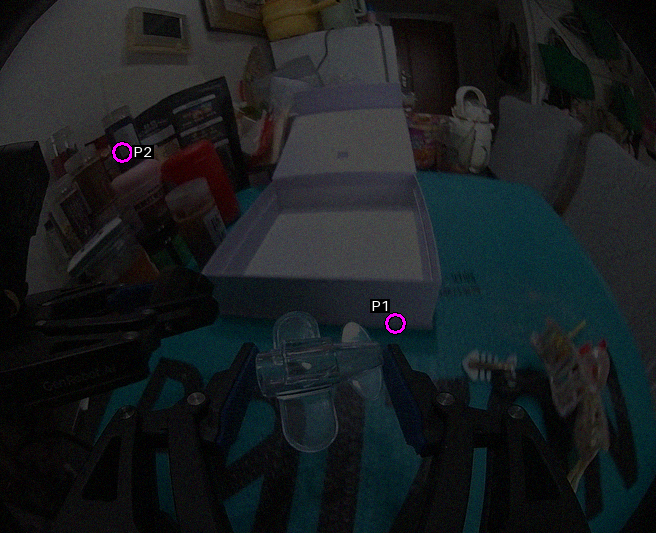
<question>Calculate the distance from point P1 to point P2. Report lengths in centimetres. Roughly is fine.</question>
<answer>48 centimetres.</answer>
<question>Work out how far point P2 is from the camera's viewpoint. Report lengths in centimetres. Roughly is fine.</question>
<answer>30 centimetres.</answer>
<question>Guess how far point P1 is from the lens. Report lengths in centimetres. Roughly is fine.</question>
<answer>22 centimetres.</answer>
